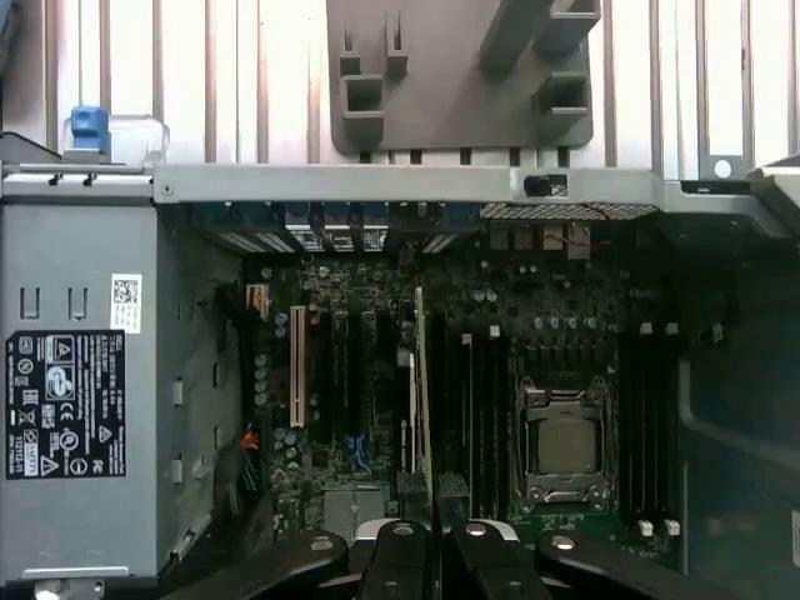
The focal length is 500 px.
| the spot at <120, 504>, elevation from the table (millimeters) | 161 |
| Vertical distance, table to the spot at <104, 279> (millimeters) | 163 |
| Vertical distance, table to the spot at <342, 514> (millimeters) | 25 |
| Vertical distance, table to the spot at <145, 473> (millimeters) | 161 |
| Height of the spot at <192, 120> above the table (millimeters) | 0 |
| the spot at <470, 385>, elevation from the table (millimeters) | 19 |
